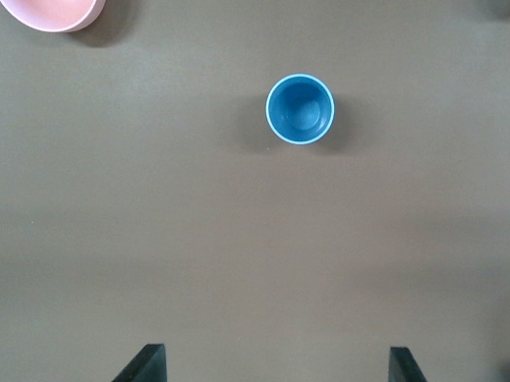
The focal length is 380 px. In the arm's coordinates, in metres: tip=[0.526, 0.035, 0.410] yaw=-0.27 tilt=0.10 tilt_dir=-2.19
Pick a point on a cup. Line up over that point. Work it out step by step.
Cup: pixel (300, 102)
Going straight down, the gripper lands at: (305, 199)
Offset right in the image ≈ -0.005 m
Offset up in the image ≈ 0.139 m
Image right, in the arm's axes = (cos(yaw), sin(yaw)) = (cos(-0.27), sin(-0.27)) = (0.964, -0.267)
Image up, in the arm's axes = (-sin(yaw), cos(yaw)) = (0.267, 0.964)
Move = offset right × image right + offset up × image up = -0.005 × (0.964, -0.267) + 0.139 × (0.267, 0.964) = (0.032, 0.135) m
New position = tip + move = (0.526, 0.035) + (0.032, 0.135) = (0.558, 0.170) m
Length of the move = √(0.032² + 0.135²) = 0.139 m
Already lined up (within 0.02 m)? 0.139 ≥ 0.02, so no
